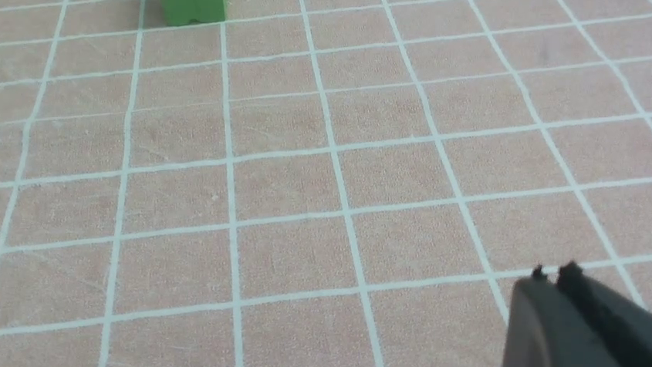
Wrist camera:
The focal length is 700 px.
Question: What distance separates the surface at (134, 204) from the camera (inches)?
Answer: Around 11.9 inches

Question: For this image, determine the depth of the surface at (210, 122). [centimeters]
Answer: Around 34.0 centimeters

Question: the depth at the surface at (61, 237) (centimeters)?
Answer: Around 29.0 centimeters

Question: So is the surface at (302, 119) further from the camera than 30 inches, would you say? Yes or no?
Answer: No

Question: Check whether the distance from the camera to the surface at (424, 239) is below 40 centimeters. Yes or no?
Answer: Yes

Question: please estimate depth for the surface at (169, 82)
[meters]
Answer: Around 0.363 meters

